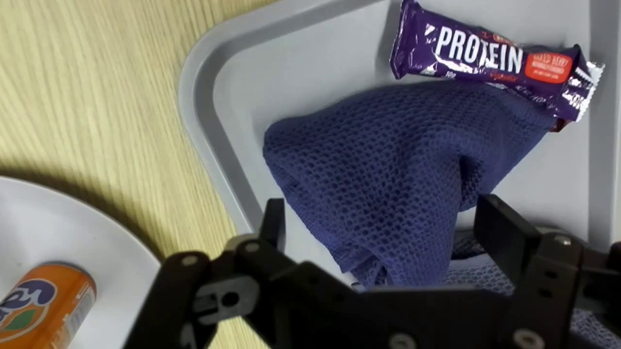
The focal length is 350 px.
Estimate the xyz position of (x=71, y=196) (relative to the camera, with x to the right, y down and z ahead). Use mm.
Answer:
(-175, 19, 256)

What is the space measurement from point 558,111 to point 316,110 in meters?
0.171

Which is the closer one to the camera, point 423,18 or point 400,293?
point 400,293

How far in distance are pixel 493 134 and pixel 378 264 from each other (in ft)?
0.372

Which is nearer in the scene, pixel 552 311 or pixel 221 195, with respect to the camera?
pixel 552 311

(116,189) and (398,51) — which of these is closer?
(398,51)

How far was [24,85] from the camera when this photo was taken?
237 mm

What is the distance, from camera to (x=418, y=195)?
212mm

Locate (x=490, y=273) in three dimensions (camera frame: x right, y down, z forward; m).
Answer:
(0.137, 0.079, 0.274)

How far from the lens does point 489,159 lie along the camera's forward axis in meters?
0.227

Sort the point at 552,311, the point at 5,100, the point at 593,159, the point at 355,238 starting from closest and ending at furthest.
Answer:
the point at 552,311
the point at 355,238
the point at 5,100
the point at 593,159

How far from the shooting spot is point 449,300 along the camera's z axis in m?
0.089

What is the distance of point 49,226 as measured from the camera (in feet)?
0.914

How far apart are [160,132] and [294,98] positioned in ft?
0.330

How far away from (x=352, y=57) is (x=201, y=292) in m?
0.191

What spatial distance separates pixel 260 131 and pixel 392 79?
101 mm

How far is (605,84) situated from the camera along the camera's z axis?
0.839 feet

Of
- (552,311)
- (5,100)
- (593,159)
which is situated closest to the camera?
(552,311)

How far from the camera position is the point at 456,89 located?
0.777ft

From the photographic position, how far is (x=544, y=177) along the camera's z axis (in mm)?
294

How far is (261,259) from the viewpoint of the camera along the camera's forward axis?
0.345 feet

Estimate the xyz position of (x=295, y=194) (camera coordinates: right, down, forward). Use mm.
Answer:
(-14, 18, 264)

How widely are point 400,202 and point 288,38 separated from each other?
12.9 cm
